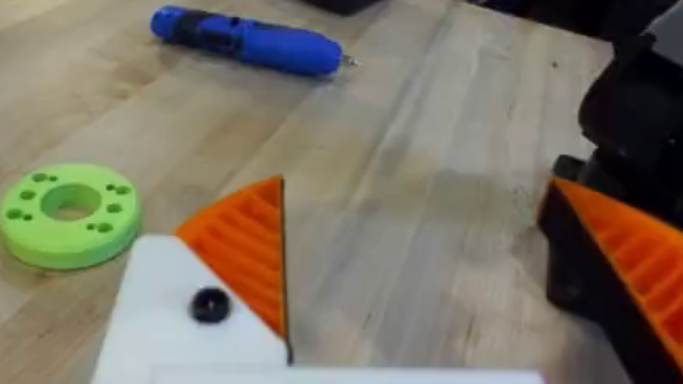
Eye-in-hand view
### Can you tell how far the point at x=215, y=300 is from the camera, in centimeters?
about 14.5 centimeters

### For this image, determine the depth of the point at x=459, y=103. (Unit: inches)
about 24.7 inches

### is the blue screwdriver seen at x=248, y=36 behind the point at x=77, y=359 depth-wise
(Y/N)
Y

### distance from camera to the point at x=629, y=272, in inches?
about 5.9 inches

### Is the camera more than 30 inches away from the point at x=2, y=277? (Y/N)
N

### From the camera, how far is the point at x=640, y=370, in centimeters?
about 14.0 centimeters

